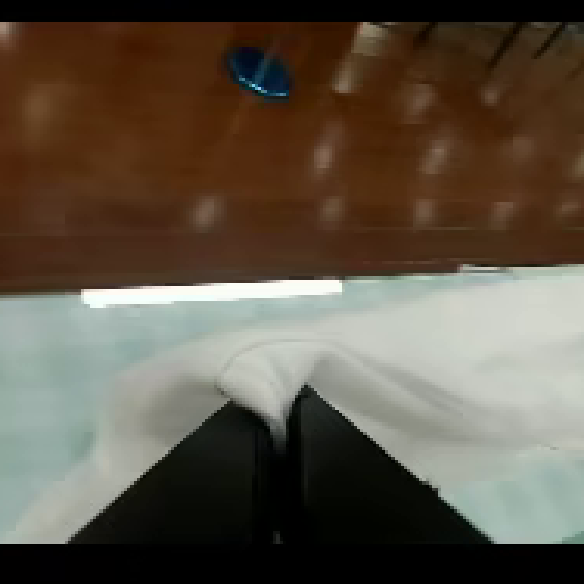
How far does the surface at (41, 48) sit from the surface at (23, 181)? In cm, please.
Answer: 22.1
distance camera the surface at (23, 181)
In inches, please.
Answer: 31.3
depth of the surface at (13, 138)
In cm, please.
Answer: 82.1
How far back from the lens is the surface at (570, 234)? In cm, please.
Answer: 124.0
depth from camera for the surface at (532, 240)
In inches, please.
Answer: 46.4
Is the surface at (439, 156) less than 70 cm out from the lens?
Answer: Nope.
